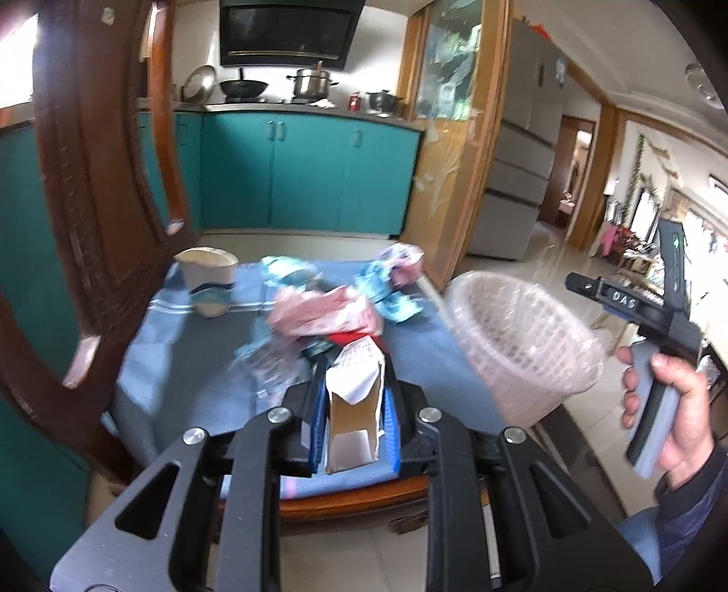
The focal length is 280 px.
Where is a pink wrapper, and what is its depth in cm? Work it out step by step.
Pixel: (342, 309)
Edge pixels: (271, 311), (376, 311)
Size in the image = 376 - 271 = 105 px
True size: about 12.8 cm
Distance = focal length * true size / size in the image = 280 * 12.8 / 105 = 34.1 cm
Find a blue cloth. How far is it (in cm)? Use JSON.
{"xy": [178, 381], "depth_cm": 25.8}
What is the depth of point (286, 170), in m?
1.49
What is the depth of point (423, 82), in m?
1.48
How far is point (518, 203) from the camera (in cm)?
171.3
